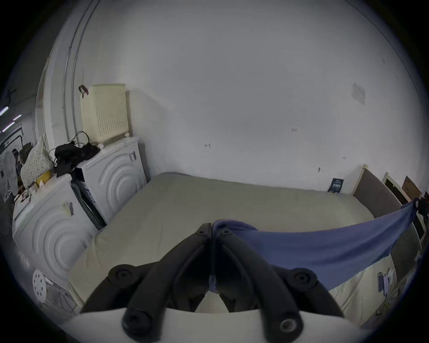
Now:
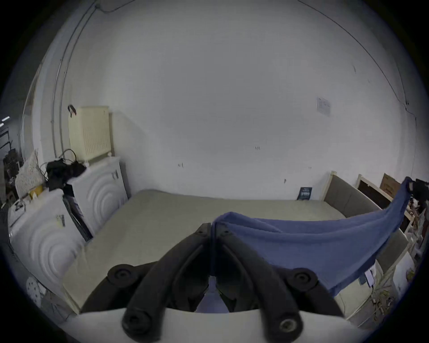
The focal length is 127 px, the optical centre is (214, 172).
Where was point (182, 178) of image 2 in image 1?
[208, 160]
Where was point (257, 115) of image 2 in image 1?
[294, 93]
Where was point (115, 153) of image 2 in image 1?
[133, 133]
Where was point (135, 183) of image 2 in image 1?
[156, 164]
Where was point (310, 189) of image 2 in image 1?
[341, 181]
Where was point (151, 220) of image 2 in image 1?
[173, 207]
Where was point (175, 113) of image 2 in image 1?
[201, 87]
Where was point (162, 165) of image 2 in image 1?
[186, 146]
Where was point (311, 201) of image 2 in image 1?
[340, 195]
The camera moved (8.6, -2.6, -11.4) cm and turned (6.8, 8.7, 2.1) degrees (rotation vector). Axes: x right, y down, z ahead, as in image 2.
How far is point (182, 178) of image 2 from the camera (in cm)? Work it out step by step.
In image 1: (208, 160)
Lens distortion: small
With the camera's turn undone = (208, 160) rotated by (-6.8, -8.7, -2.1) degrees = (188, 176)
Shift in x = 188 − 182 = 6 px, too small to triangulate
Depth ≈ 112.5 cm
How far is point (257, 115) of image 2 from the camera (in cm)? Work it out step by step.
In image 1: (294, 93)
Lens distortion: too large to triangulate
Depth ≈ 90.5 cm
